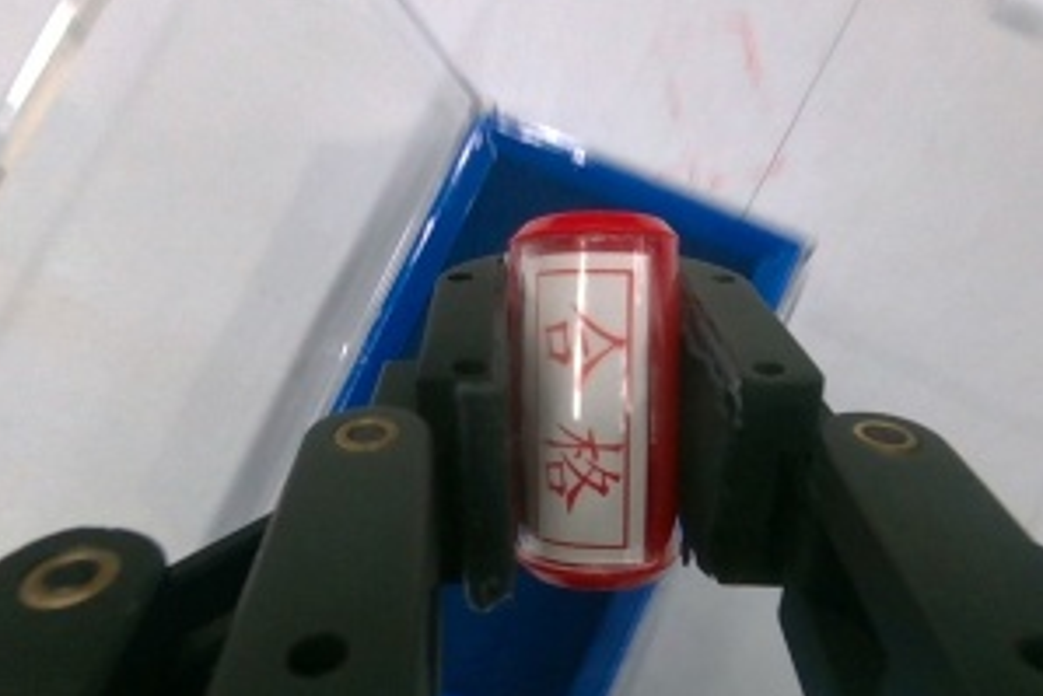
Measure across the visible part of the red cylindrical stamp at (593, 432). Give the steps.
Physical span ≈ 4.9 cm
Edges: (593, 215), (593, 589)
Span in pixels = 589 − 215 = 374 px
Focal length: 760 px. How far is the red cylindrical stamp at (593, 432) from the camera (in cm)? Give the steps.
Distance = focal length × physical span ÷ span in pixels = 760 × 4.9 ÷ 374 = 10.0 cm
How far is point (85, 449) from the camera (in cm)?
19.0
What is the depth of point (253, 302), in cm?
19.3
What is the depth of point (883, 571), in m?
0.064
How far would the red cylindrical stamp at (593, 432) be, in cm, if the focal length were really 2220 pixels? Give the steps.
Distance = focal length × physical span ÷ span in pixels = 2220 × 4.9 ÷ 374 = 29.1 cm
